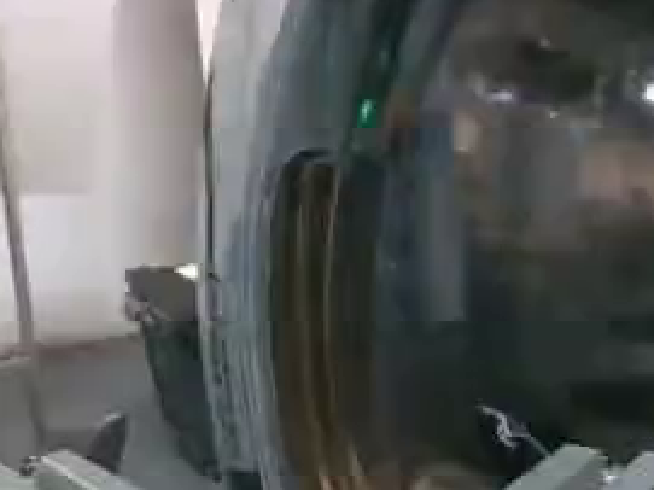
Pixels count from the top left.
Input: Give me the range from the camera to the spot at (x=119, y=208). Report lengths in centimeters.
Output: 354 cm.
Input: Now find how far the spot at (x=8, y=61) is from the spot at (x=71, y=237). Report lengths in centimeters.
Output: 201 cm.
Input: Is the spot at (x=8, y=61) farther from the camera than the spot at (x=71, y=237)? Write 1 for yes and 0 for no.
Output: 0
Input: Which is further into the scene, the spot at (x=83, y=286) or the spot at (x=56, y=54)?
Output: The spot at (x=83, y=286).
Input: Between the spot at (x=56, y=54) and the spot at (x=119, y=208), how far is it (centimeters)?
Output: 200 cm.
